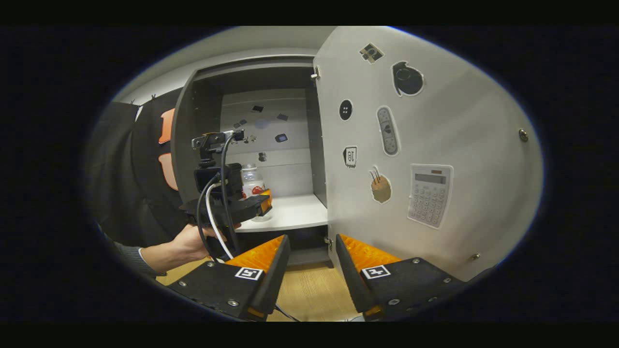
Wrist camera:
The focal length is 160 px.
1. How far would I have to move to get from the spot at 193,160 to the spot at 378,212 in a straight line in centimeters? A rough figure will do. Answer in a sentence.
As the crow flies, the spot at 193,160 to the spot at 378,212 is 48 centimetres.
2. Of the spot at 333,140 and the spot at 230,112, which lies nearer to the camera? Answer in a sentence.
Between the spot at 333,140 and the spot at 230,112, the lens is nearest to the spot at 333,140.
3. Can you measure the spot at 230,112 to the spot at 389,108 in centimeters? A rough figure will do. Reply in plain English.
Straight-line distance, the spot at 230,112 to the spot at 389,108: 61 centimetres.
